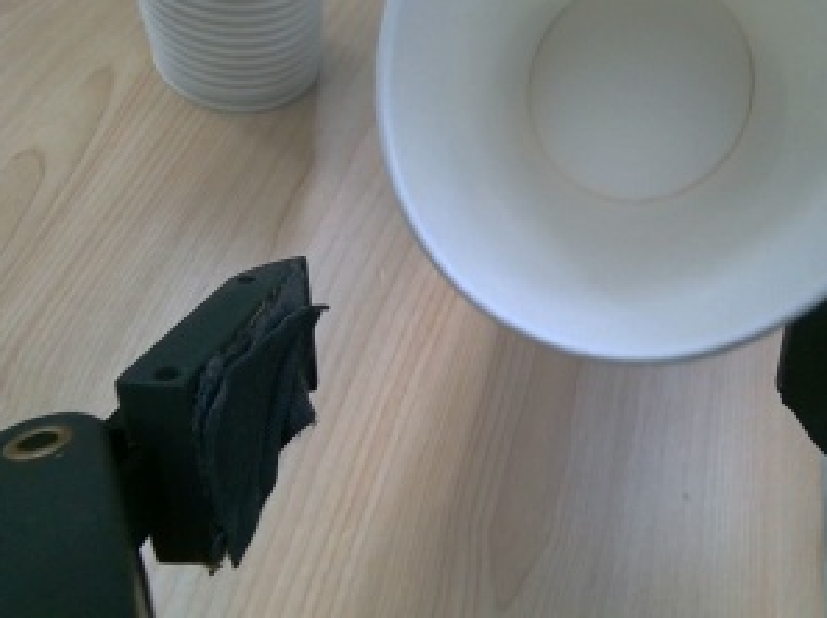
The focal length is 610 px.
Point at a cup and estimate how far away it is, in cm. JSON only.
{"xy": [229, 1], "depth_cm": 21.9}
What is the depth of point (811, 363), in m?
0.08
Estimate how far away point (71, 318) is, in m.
0.21
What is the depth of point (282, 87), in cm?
26.5
